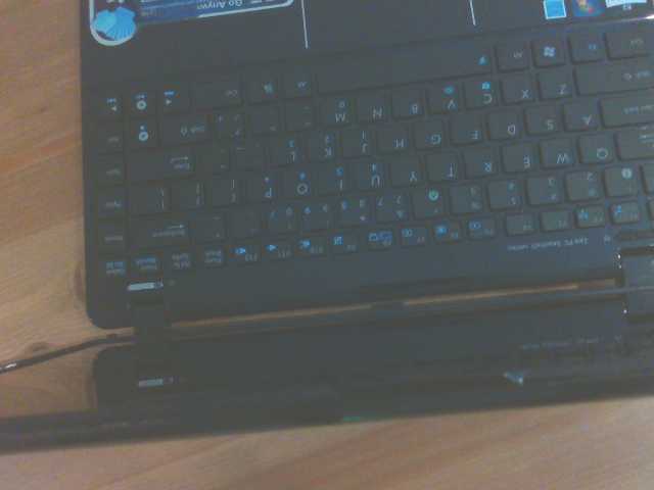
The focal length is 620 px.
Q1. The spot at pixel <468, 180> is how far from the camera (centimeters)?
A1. about 30.2cm

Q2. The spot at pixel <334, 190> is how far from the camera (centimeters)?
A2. about 30.8cm

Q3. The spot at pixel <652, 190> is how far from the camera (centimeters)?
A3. about 29.5cm

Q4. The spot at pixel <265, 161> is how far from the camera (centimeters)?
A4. about 31.4cm

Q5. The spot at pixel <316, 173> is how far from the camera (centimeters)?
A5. about 31.0cm

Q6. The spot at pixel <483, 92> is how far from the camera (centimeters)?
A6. about 30.6cm

